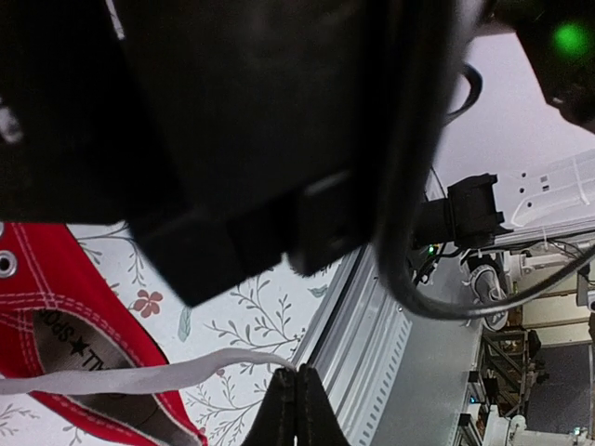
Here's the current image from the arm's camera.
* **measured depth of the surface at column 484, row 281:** 63 centimetres
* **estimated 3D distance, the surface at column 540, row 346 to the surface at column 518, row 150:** 317 centimetres
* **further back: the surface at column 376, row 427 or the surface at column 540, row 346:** the surface at column 540, row 346
